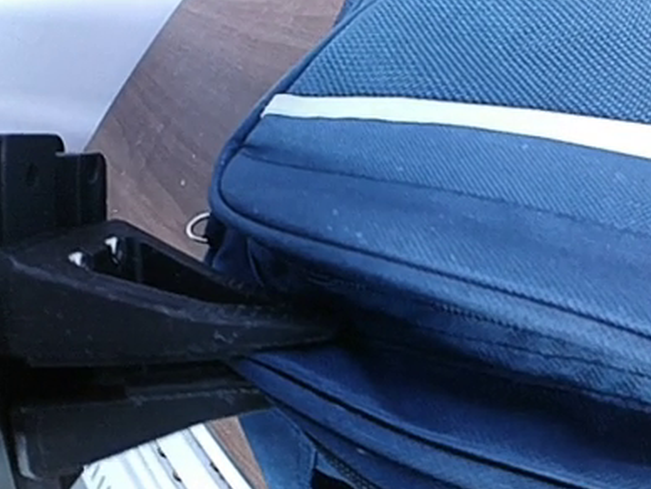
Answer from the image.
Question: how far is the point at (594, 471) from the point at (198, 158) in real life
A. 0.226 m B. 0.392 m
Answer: B

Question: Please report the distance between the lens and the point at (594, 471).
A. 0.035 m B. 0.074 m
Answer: B

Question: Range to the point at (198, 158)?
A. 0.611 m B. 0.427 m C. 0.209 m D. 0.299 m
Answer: B

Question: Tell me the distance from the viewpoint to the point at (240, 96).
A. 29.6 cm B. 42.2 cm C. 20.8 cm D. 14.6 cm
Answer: B

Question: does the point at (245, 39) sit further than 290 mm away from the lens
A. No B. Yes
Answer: B

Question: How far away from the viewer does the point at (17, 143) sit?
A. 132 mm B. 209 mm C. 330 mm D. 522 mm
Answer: A

